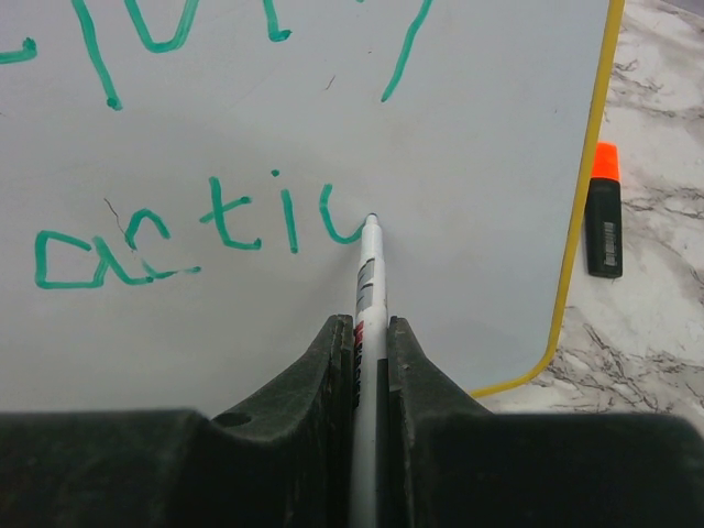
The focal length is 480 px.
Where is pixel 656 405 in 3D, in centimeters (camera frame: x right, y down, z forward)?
(20.2, 9.4, 29.8)

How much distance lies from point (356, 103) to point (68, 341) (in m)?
0.145

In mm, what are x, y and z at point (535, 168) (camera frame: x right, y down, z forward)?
(77, -40, 195)

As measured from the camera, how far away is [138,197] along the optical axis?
17.1 cm

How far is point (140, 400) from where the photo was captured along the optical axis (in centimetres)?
21.8

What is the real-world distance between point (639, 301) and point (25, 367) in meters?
0.357

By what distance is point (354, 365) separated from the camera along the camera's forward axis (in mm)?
130

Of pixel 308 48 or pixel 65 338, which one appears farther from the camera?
pixel 65 338

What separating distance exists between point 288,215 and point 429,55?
7.7 centimetres

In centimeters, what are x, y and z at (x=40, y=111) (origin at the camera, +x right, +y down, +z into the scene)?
(-9.4, -4.6, 15.1)

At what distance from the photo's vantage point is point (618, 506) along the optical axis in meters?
0.028

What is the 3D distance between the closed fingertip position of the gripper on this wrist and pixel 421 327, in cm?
8.5

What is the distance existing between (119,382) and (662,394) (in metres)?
0.323

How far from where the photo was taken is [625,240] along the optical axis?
1.113ft

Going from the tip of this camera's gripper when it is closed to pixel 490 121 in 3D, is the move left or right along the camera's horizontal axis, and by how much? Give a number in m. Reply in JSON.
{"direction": "right", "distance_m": 0.046}

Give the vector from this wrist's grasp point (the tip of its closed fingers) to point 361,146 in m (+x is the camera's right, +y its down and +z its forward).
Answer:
(-0.004, -0.063, 0.027)

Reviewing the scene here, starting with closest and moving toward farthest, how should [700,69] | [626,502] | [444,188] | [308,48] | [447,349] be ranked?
[626,502]
[308,48]
[444,188]
[447,349]
[700,69]

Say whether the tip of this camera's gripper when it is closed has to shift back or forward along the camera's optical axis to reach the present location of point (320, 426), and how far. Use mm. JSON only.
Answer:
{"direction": "back", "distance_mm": 74}

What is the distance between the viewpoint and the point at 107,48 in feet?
0.479

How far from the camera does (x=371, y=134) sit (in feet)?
0.573

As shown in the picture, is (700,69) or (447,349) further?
(700,69)

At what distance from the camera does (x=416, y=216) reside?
0.196m

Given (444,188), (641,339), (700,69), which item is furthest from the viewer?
(700,69)

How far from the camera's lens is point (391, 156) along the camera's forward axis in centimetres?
18.0

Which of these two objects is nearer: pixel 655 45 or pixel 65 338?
pixel 65 338

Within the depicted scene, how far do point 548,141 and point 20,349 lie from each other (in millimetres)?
224

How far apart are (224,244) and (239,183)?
2.6cm
